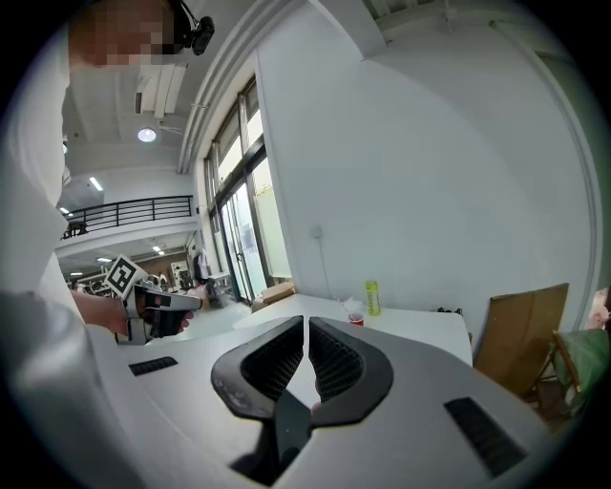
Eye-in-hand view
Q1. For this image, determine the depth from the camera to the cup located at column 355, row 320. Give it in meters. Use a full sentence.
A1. The cup located at column 355, row 320 lies at roughly 0.575 m from the camera.

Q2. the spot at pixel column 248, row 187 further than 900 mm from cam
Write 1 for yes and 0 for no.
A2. 1

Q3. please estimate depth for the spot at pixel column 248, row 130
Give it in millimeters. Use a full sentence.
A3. The spot at pixel column 248, row 130 has a depth from the camera of 2035 mm.

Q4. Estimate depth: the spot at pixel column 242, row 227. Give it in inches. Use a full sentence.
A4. Measured from the camera, the spot at pixel column 242, row 227 is 93.7 in away.

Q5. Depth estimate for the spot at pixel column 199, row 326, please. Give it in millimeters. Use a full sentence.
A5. The spot at pixel column 199, row 326 appears at a camera distance of 2196 mm.

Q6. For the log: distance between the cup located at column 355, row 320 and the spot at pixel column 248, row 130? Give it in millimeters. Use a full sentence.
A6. The distance from the cup located at column 355, row 320 to the spot at pixel column 248, row 130 is 2995 mm.

